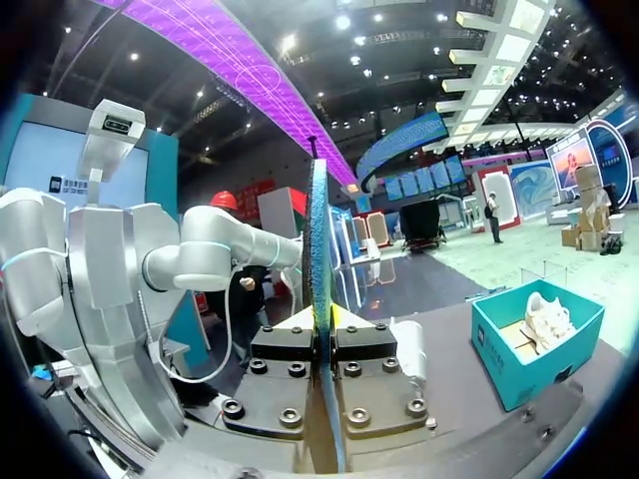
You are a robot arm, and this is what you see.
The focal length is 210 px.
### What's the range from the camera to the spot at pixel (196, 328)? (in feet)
7.2

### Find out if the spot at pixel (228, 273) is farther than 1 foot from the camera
Yes.

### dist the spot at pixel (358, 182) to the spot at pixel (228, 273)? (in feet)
26.0

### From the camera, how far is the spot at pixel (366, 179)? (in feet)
25.1

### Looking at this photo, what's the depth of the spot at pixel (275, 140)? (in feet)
24.5

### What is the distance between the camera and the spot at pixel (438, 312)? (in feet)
2.7

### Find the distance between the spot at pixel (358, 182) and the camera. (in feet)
26.1

